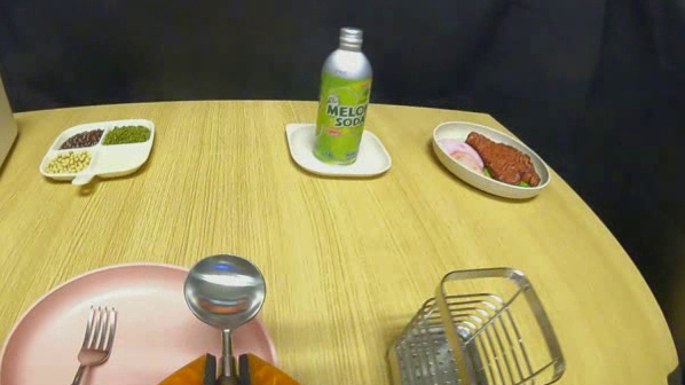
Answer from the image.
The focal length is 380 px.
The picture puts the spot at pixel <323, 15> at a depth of 66 cm.
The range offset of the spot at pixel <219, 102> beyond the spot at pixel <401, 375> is 42 cm.
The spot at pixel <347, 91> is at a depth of 42 cm.
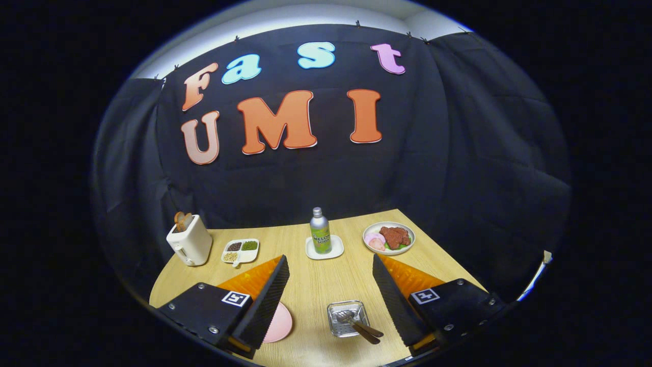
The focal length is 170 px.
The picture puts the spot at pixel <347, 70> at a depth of 59 cm.
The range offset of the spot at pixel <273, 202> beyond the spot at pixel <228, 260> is 33 cm.
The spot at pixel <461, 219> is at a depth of 71 cm.
